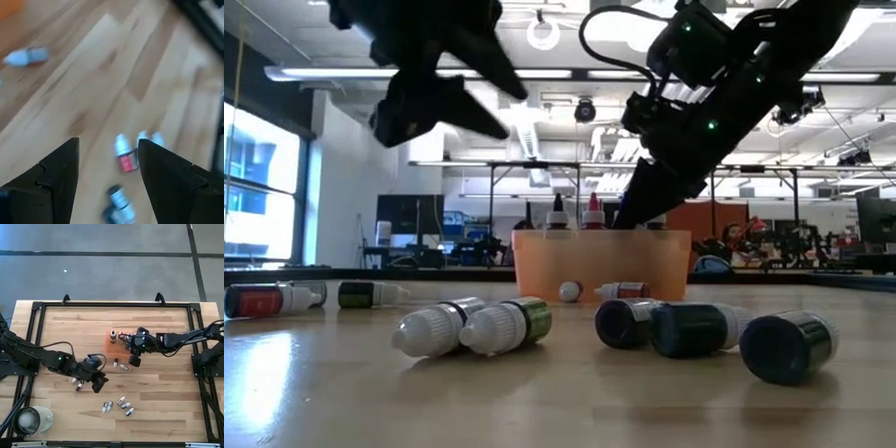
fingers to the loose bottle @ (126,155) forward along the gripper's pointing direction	133 mm.
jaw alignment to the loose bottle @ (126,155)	Right: 31 mm, then down: 85 mm.
